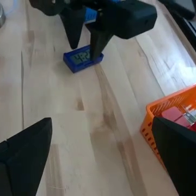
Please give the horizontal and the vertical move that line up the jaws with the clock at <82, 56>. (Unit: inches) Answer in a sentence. I'd say 1.0 inches to the left and 0.6 inches up.
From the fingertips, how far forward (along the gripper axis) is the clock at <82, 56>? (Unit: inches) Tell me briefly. Estimated 8.4 inches.
